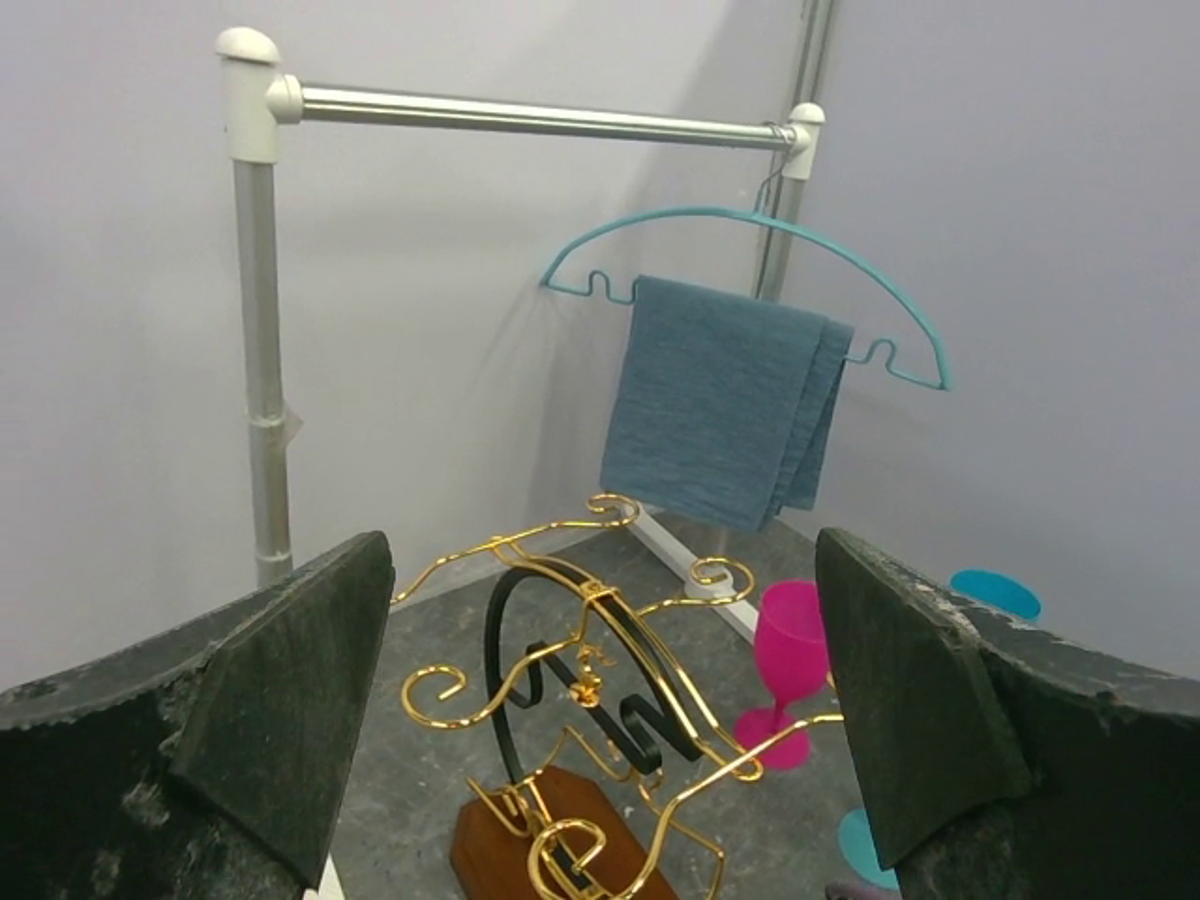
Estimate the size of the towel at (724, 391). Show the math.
Actual span ≈ 23.0 cm
Opposite edges: (696, 518), (746, 298)
Span in pixels = √((746 − 696)² + (518 − 298)²) = 226 px
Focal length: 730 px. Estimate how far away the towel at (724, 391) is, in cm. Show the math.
Distance from the camera = focal length × actual span ÷ span in pixels = 730 × 23.0 ÷ 226 = 74.3 cm
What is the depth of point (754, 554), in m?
1.006
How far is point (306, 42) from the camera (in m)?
0.557
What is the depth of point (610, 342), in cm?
88.5
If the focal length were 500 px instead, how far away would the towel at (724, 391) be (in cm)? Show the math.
Distance from the camera = focal length × actual span ÷ span in pixels = 500 × 23.0 ÷ 226 = 50.9 cm
